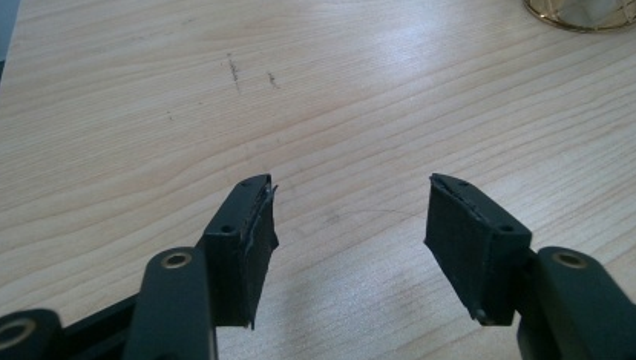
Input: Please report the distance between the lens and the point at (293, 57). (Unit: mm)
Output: I'd say 211 mm.
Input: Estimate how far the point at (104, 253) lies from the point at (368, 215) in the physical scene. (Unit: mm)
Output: Best guess: 118 mm.
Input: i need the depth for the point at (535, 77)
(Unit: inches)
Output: Approximately 7.3 in.
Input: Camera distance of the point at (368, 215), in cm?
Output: Looks like 14.6 cm.
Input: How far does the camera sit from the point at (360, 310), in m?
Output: Depth: 0.125 m.
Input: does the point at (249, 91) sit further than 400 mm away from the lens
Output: No.
